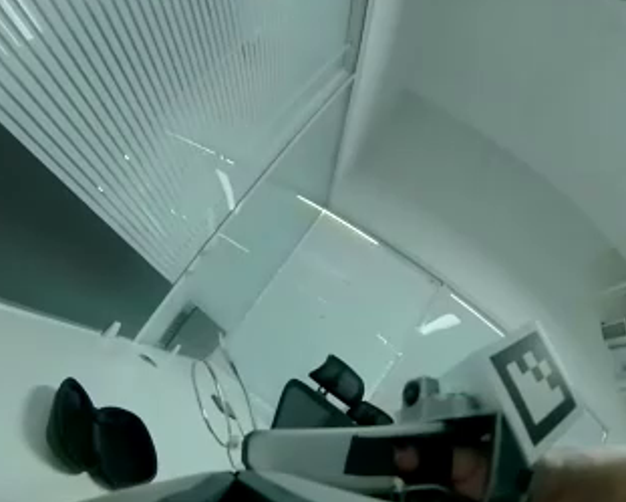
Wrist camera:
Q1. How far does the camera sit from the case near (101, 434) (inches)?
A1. Approximately 9.5 inches.

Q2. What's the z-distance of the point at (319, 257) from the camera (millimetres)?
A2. About 2375 millimetres.

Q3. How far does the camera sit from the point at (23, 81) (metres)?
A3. Estimated at 0.287 metres.

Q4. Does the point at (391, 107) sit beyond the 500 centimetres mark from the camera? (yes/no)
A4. No.

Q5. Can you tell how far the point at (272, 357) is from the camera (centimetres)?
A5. It's 201.4 centimetres away.

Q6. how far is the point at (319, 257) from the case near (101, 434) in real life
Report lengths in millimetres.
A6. ~2158 millimetres

